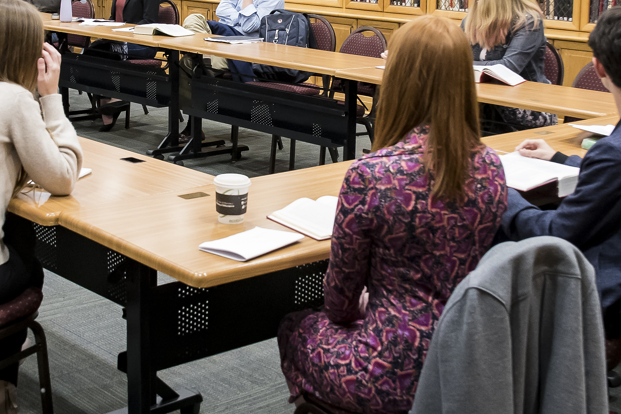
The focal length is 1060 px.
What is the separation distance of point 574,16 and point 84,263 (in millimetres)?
5084

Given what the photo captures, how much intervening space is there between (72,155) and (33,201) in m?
0.16

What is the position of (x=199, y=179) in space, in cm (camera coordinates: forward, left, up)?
(301, 32, 8)

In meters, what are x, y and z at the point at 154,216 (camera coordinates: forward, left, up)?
(2.58, 0.38, -0.02)

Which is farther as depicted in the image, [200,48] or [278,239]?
[200,48]

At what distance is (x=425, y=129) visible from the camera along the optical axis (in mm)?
2086

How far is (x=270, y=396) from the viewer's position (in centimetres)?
333

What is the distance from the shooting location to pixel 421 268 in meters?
2.07

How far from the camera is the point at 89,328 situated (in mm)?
3801

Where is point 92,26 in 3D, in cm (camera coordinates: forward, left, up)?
(706, 148, 123)

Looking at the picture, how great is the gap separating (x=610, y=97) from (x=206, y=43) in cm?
253

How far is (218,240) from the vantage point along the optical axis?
94.4 inches

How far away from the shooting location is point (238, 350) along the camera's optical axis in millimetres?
3672

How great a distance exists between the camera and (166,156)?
6.46m

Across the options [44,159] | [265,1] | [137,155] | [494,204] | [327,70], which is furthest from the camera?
[265,1]

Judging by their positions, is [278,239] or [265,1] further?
[265,1]

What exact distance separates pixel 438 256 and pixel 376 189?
176 mm

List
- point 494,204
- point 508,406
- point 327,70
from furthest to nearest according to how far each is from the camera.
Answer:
point 327,70
point 494,204
point 508,406

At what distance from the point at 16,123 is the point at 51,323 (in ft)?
4.94

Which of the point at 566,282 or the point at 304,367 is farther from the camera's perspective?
the point at 304,367

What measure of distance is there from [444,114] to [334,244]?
0.33m

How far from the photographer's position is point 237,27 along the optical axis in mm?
6853

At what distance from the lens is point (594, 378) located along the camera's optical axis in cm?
186
